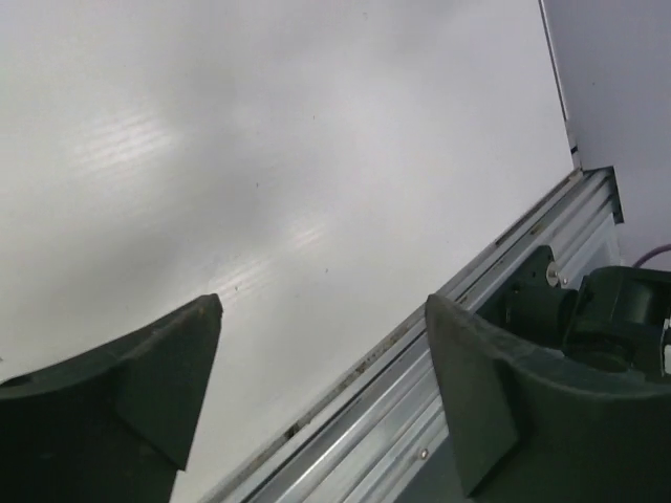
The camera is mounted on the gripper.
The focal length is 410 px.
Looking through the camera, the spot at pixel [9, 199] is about 0.19 meters away.
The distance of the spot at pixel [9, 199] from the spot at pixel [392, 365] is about 0.28 meters.
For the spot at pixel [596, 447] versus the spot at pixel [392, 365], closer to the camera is the spot at pixel [596, 447].
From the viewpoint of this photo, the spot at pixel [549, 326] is 0.39 meters away.
